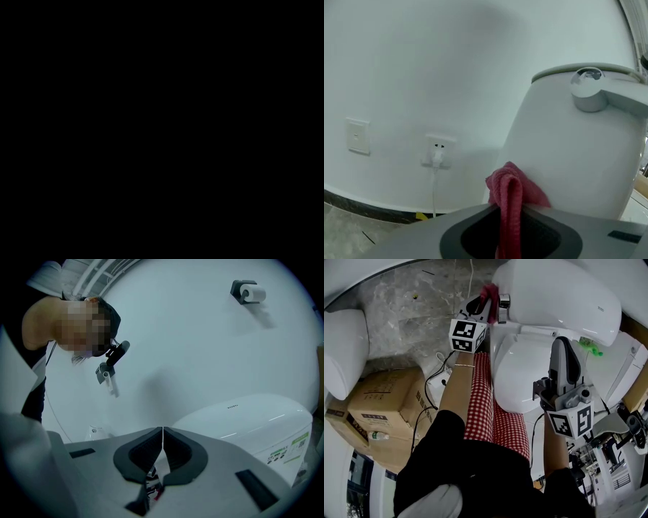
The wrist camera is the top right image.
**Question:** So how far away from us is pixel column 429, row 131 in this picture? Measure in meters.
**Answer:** Depth: 0.284 meters.

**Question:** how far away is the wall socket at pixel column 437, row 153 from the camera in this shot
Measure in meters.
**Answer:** Close to 0.295 meters.

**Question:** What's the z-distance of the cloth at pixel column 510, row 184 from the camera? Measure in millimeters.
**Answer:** Maybe 81 millimeters.

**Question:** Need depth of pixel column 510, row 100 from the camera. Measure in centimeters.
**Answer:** It's roughly 33.0 centimeters from the lens.

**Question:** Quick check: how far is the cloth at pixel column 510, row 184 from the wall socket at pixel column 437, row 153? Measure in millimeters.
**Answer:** Just about 266 millimeters.

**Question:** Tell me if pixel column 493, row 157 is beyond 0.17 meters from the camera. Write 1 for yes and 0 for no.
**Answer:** 1

